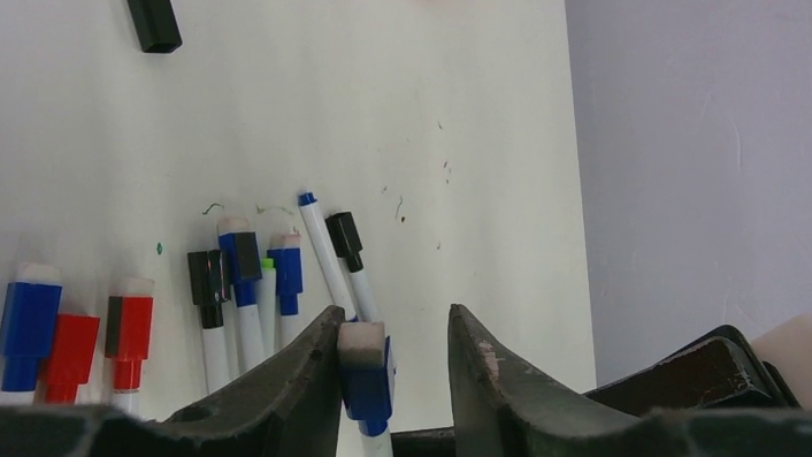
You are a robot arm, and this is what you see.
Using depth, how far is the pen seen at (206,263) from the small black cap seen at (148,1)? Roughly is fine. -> 4 in
